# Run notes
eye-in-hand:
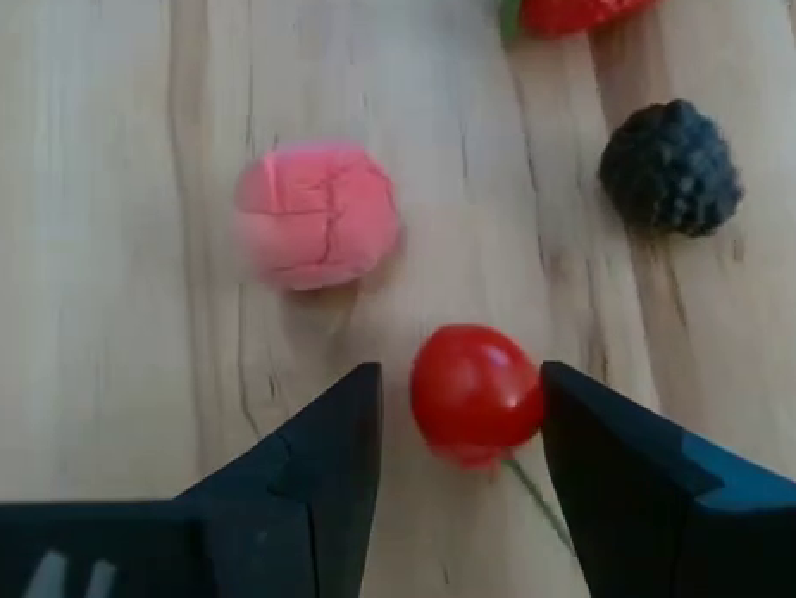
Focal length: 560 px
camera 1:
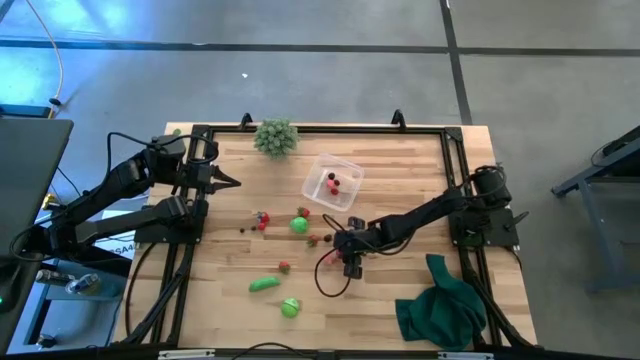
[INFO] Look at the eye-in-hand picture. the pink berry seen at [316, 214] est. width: 29 mm
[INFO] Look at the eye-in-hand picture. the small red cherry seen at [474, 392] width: 24 mm
